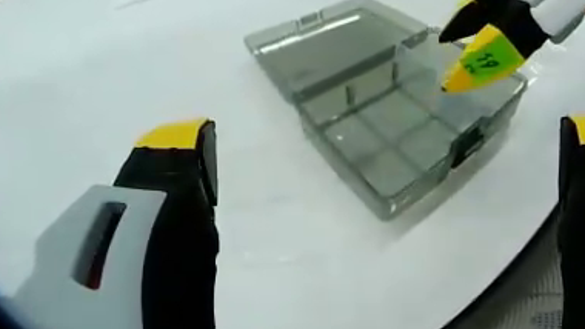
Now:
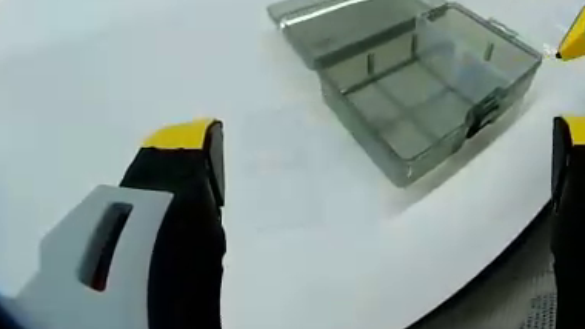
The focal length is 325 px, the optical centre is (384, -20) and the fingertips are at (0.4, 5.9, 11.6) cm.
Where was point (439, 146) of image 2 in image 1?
[423, 179]
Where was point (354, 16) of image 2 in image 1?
[333, 44]
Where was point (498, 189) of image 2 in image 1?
[486, 218]
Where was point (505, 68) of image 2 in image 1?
[490, 94]
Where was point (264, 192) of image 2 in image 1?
[248, 231]
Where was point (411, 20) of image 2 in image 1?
[390, 49]
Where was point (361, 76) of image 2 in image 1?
[340, 108]
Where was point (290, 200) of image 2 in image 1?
[274, 237]
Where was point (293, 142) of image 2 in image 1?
[273, 179]
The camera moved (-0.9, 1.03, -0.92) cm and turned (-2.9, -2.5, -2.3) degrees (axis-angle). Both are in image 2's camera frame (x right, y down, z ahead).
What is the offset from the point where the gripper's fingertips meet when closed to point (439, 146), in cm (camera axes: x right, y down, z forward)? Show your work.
Same point in image 1: (423, 179)
Lens distortion: too large to triangulate
Estimated depth ≈ 18.6 cm
Right of the camera ≈ 3.5 cm
Down from the camera ≈ 10.6 cm
From the fingertips = (right, down, depth) − fingertips = (3.5, 10.6, 18.6) − (0.4, 5.9, 11.6) = (3.1, 4.7, 7.0) cm
Would closing now pinch that exact spot? no
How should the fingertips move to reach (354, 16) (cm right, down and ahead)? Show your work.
Same point in image 1: (333, 44)
Lens distortion: too large to triangulate
Estimated depth ≈ 33.3 cm
Right of the camera = (x − centre x) × depth / focal length = (354 − 384) × 33.3 / 325 = -3.1 cm
Down from the camera = (y − centre y) × depth / focal length = (16 − (-20)) × 33.3 / 325 = 3.7 cm
From the fingertips = (right, down, depth) − fingertips = (-3.1, 3.7, 33.3) − (0.4, 5.9, 11.6) = (-3.5, -2.2, 21.7) cm
Would closing now pinch that exact spot? no
